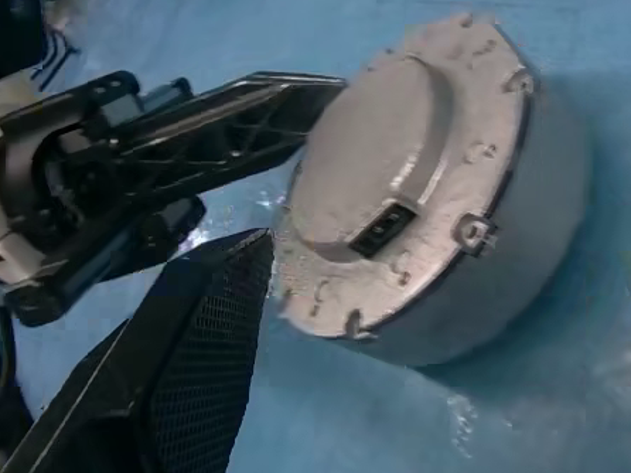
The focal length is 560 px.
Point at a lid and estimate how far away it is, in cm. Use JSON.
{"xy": [392, 184], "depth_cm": 13.3}
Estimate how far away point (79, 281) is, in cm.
15.9
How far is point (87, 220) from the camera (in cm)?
17.0
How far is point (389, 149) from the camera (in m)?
0.140
